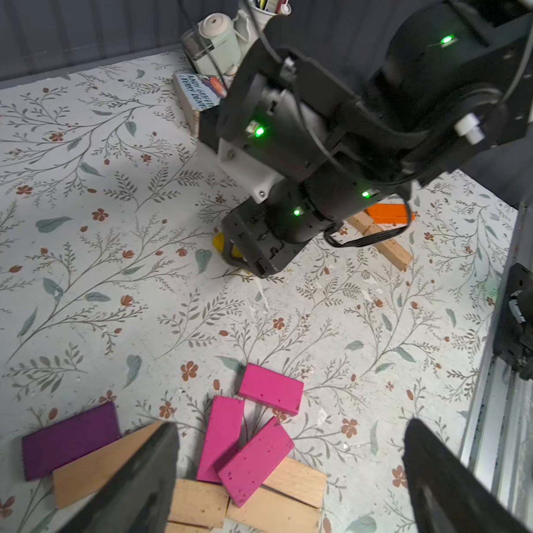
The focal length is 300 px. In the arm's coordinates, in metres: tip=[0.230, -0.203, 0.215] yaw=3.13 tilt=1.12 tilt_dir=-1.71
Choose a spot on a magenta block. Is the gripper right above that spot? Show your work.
Magenta block: at (225, 415)
Going straight down, the gripper lands at: (230, 471)
Error right in the image ≈ -0.007 m
Error up in the image ≈ 0.039 m
Image right, in the arm's axes = (cos(yaw), sin(yaw)) = (cos(3.13), sin(3.13)) = (-1.000, 0.012)
Image up, in the arm's axes = (-sin(yaw), cos(yaw)) = (-0.012, -1.000)
Move = error right * image right + error up * image up = -0.007 * (-1.000, 0.012) + 0.039 * (-0.012, -1.000) = (0.007, -0.039) m
New position = tip + move = (0.230, -0.203) + (0.007, -0.039) = (0.237, -0.242) m
Distance to move = sqrt(0.007^2 + (-0.039)^2) = 0.040 m
Lined up (within 0.02 m)? 0.040 >= 0.02, so no
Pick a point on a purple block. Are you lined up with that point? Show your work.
Purple block: at (57, 445)
Going straight down, the gripper lands at: (230, 471)
Error right in the image ≈ -0.128 m
Error up in the image ≈ 0.014 m
Image right, in the arm's axes = (cos(yaw), sin(yaw)) = (cos(3.13), sin(3.13)) = (-1.000, 0.012)
Image up, in the arm's axes = (-sin(yaw), cos(yaw)) = (-0.012, -1.000)
Move = error right * image right + error up * image up = -0.128 * (-1.000, 0.012) + 0.014 * (-0.012, -1.000) = (0.128, -0.016) m
New position = tip + move = (0.230, -0.203) + (0.128, -0.016) = (0.358, -0.219) m
Distance to move = sqrt(0.128^2 + (-0.016)^2) = 0.129 m
Lined up (within 0.02 m)? 0.129 >= 0.02, so no
